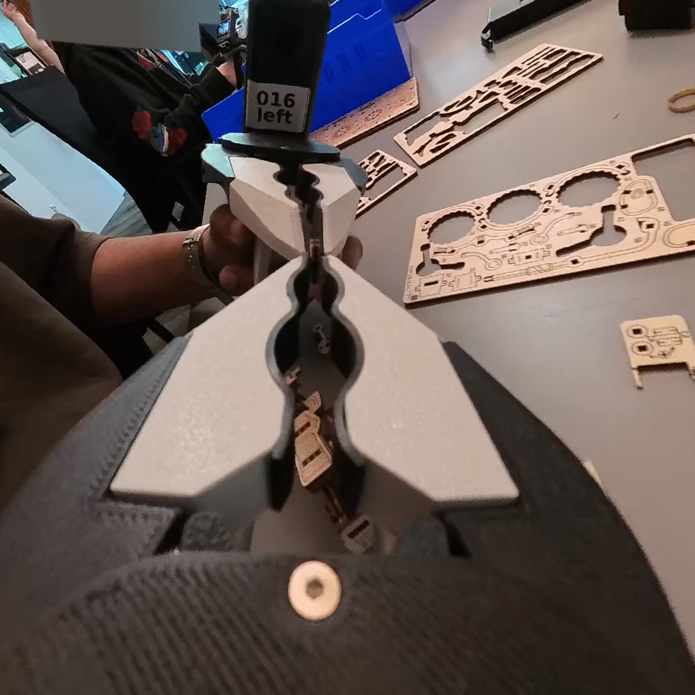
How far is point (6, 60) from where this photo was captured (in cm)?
375.4

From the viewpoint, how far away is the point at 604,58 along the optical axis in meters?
0.336

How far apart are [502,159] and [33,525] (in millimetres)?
351

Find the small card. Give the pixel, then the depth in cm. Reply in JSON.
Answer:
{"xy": [659, 348], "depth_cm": 18.5}

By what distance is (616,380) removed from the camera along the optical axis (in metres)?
0.189

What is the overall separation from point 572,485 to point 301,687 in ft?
0.157

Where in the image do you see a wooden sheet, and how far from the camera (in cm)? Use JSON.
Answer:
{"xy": [579, 228], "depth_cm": 24.2}

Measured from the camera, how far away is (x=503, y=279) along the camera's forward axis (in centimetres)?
24.6

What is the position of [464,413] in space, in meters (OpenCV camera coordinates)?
(0.021, 0.011, 0.081)

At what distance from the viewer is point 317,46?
8.85 inches

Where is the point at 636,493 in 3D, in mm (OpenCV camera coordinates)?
(100, 48, 164)

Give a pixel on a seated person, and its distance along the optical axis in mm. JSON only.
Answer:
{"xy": [117, 117], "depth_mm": 1020}

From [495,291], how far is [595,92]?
0.663ft

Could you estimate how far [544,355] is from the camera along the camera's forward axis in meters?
0.211

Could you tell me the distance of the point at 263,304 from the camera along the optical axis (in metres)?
0.104

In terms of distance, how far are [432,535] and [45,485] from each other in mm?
58

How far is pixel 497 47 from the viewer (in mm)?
449
